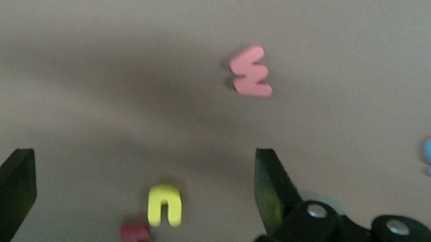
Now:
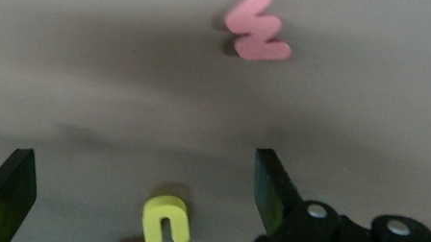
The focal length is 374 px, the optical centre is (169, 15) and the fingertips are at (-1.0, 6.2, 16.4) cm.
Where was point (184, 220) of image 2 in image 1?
[179, 207]
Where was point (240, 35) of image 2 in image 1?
[238, 75]
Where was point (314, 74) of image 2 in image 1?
[289, 109]
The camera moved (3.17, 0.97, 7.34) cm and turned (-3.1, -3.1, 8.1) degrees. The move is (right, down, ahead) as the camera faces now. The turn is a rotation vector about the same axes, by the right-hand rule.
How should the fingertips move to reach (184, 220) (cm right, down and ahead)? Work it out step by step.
Match in image 1: (179, 207)
Lens distortion: small
Without the rotation = (179, 207) rotated by (3.1, 3.1, -8.1) degrees = (224, 178)
Shift in y = 178 − 220 = -42 px
Pixels from centre = 178 − 15 = 163 px
Depth = (focal length × move down − pixels from centre × move ahead) ÷ shift = (374 × 0.97 − 163 × 7.34) ÷ (-42) = (362.78 − 1196.42) ÷ (-42) = -833.64 ÷ (-42) = 19.8 cm
Right of the camera = (x − centre x) × depth ÷ focal length = (184 − 169) × 19.8 ÷ 374 = 0.8 cm
Down from the camera = (y − centre y) × depth ÷ focal length = (220 − 15) × 19.8 ÷ 374 = 10.9 cm
From the fingertips = (right, down, depth) − fingertips = (0.8, 10.9, 19.8) − (-1.0, 6.2, 16.4) = (1.8, 4.7, 3.4) cm
Would the fingertips close on that exact spot? no
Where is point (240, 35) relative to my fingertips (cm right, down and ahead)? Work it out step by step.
Match in image 1: (238, 75)
Lens distortion: small
Without the rotation = (238, 75) rotated by (3.1, 3.1, -8.1) degrees = (265, 43)
Shift in x = 265 − 240 = 25 px
Pixels from centre = 265 − 169 = 96 px
Depth = (focal length × move right − pixels from centre × move ahead) ÷ shift = (374 × 3.17 − 96 × 7.34) ÷ 25 = (1185.58 − 704.64) ÷ 25 = 480.94 ÷ 25 = 19.2 cm
Right of the camera = (x − centre x) × depth ÷ focal length = (240 − 169) × 19.2 ÷ 374 = 3.6 cm
Down from the camera = (y − centre y) × depth ÷ focal length = (35 − 15) × 19.2 ÷ 374 = 1.0 cm
From the fingertips = (right, down, depth) − fingertips = (3.6, 1.0, 19.2) − (-1.0, 6.2, 16.4) = (4.6, -5.2, 2.8) cm
Would the fingertips close on that exact spot? no
